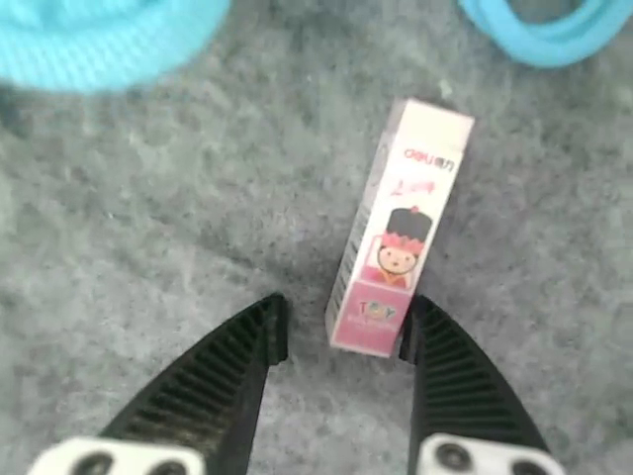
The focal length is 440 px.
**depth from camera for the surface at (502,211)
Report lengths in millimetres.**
It's 118 mm away.

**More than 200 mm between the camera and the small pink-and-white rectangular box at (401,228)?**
No

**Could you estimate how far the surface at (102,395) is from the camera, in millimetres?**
122 mm or so.

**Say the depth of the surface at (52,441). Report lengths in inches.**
Roughly 4.9 in from the viewpoint.

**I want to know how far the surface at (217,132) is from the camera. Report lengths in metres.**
Roughly 0.108 m.

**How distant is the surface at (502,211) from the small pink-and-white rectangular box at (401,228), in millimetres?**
About 34 mm.

